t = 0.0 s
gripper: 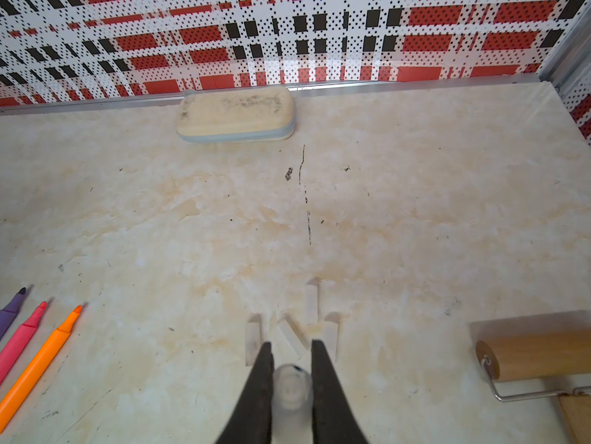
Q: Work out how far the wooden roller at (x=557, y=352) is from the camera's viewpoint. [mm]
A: 202mm
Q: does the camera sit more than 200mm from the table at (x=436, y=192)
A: yes
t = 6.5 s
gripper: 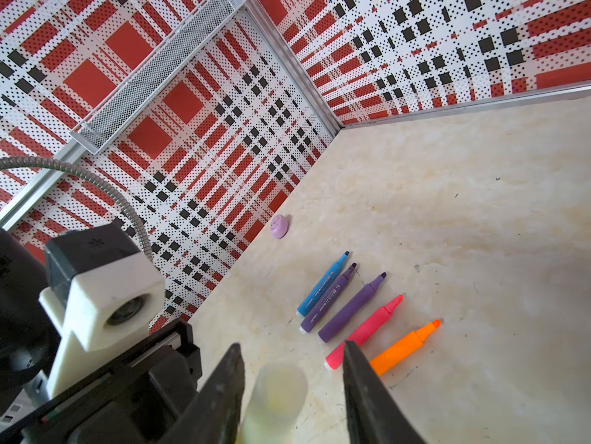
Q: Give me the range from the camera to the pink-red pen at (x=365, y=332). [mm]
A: 304mm
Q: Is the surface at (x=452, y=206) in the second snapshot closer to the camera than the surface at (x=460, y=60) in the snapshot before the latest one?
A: yes
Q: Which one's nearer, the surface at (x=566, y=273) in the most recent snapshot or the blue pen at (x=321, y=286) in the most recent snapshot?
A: the surface at (x=566, y=273) in the most recent snapshot
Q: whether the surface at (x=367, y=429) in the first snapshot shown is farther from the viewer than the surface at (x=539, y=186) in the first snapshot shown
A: no
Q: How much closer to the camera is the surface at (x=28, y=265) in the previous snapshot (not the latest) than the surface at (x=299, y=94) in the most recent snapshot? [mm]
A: 420mm
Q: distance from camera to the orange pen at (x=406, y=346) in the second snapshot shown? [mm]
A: 263mm
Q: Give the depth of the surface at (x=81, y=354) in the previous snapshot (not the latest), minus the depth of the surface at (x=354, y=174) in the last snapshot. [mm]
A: -276mm
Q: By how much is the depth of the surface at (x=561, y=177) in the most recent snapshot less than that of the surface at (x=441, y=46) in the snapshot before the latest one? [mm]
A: 120mm
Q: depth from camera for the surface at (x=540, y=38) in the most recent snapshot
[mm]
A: 348mm
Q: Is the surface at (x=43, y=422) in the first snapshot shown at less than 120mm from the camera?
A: no
